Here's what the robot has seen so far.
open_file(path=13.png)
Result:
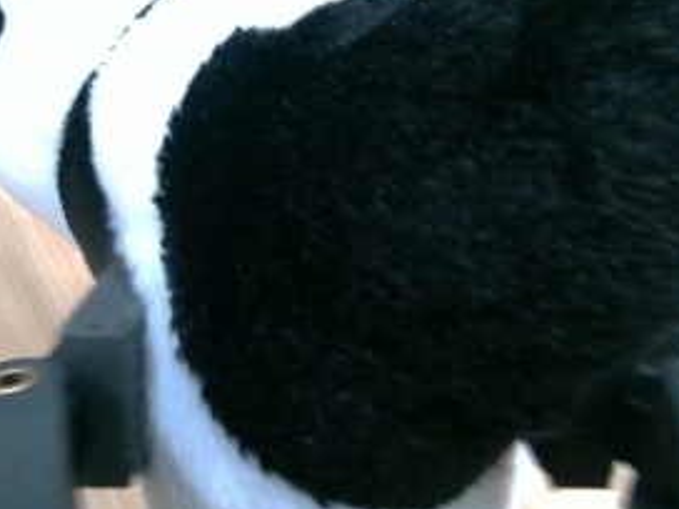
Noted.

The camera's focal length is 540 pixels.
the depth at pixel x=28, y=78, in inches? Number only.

4.9

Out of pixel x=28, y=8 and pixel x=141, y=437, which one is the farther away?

pixel x=28, y=8

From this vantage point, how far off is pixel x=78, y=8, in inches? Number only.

4.5

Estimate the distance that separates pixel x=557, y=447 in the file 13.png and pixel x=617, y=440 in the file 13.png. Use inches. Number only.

0.3

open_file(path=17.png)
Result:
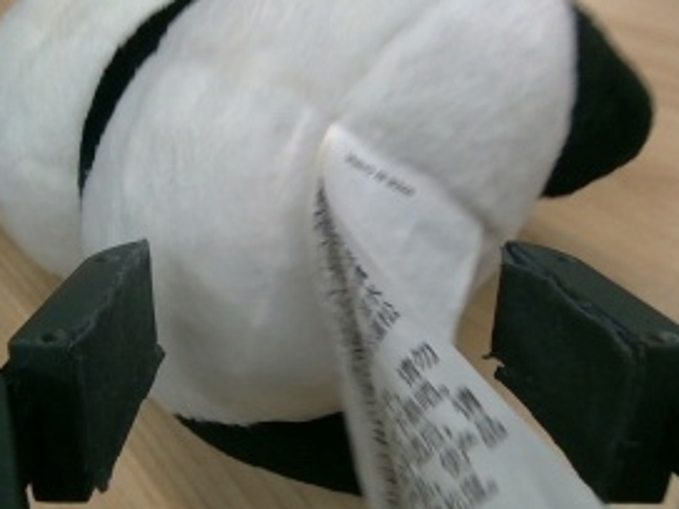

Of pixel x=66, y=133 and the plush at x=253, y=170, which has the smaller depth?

plush at x=253, y=170

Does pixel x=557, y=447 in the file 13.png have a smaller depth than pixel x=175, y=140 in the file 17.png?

yes

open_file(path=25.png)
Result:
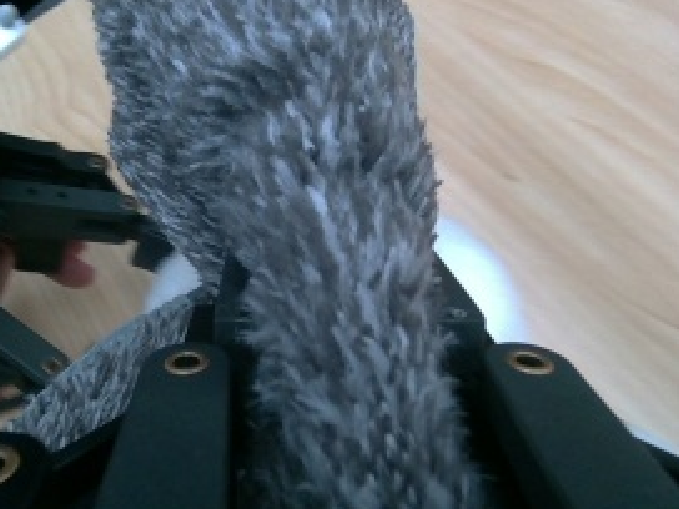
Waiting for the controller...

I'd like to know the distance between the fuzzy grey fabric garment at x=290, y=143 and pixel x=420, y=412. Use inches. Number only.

1.6

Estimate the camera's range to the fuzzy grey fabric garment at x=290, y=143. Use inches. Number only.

3.0

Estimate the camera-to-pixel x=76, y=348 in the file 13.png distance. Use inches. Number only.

2.6

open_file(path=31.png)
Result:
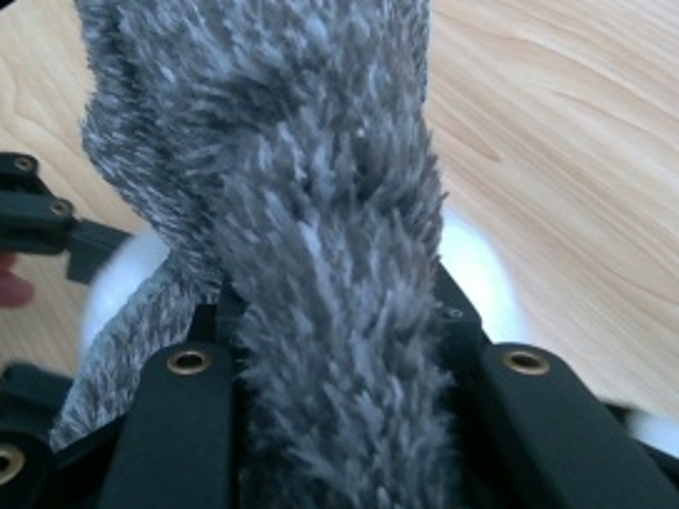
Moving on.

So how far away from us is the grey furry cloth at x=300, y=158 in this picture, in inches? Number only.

2.9

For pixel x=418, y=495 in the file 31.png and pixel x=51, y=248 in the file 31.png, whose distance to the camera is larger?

pixel x=51, y=248 in the file 31.png

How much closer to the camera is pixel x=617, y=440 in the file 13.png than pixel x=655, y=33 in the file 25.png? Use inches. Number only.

8.9

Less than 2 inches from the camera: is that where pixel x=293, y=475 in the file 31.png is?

no

